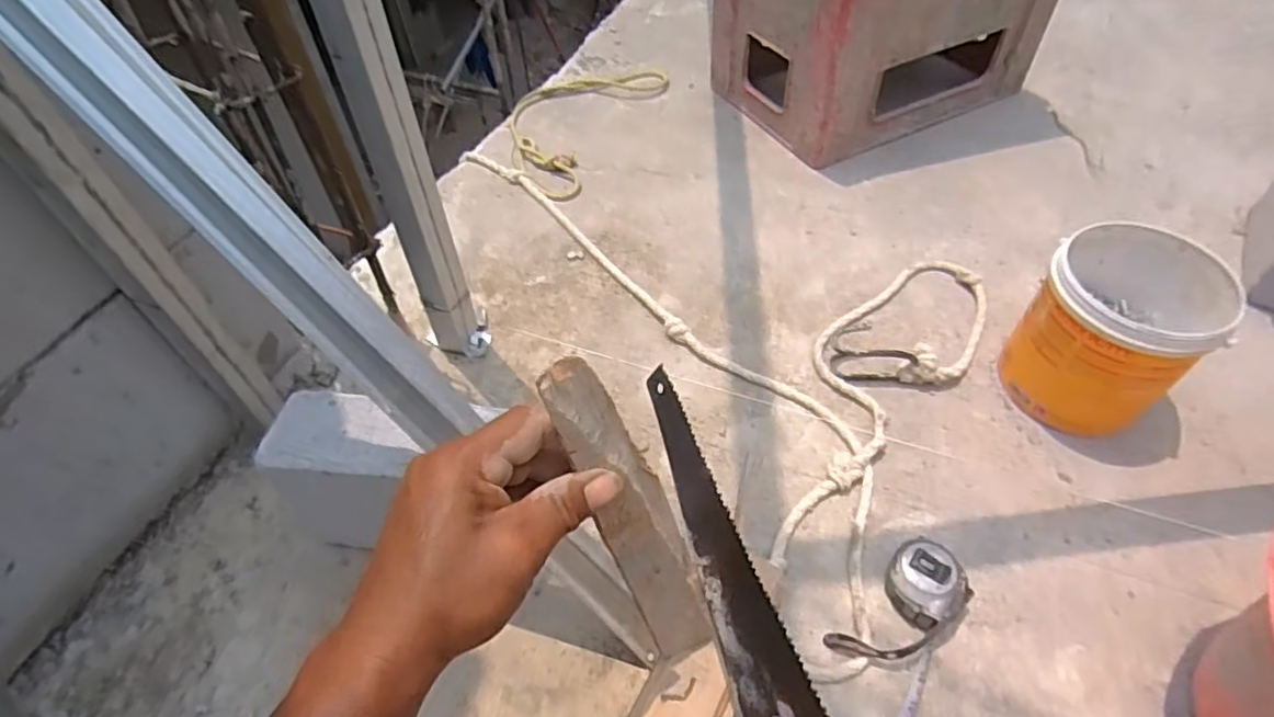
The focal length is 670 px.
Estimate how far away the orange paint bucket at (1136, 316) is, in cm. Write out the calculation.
Edges: (1177, 234), (1070, 434)
True size: about 23.3 cm
Size in the image = sqrt((1177 - 1070)^2 + (434 - 234)^2) = 227 px
Depth = focal length * true size / size in the image = 670 * 23.3 / 227 = 68.8 cm
